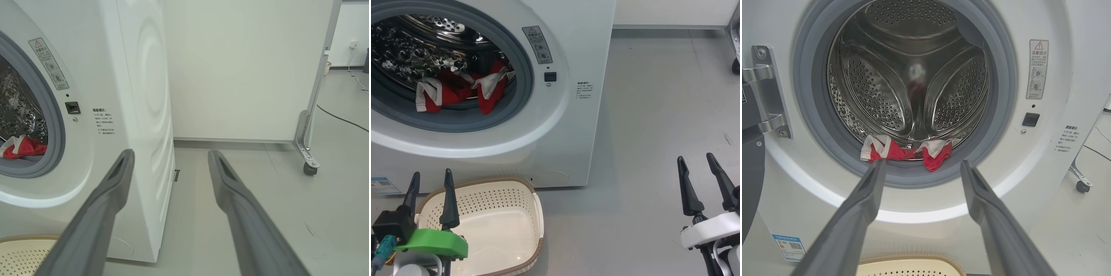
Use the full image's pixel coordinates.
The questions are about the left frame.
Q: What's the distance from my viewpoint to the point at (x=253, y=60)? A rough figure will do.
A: Maybe 32in.
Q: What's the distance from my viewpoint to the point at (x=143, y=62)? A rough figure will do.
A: Maybe 16in.
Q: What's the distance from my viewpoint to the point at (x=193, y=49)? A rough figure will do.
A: Maybe 32in.
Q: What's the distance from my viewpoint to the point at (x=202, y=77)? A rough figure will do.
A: Maybe 33in.
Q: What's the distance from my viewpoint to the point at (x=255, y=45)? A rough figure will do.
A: Maybe 31in.
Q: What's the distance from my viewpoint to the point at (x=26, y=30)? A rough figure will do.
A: Maybe 10in.
